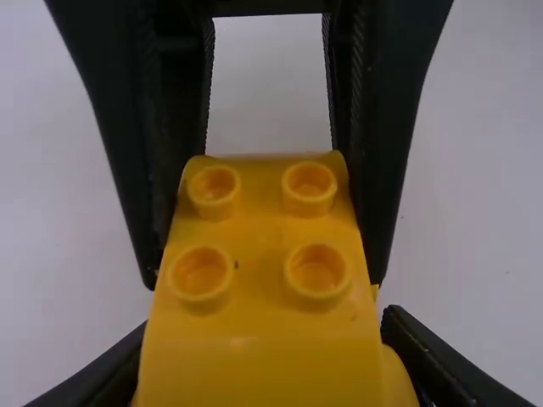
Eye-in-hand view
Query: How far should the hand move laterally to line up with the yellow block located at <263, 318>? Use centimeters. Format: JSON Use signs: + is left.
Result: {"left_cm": 0.3}
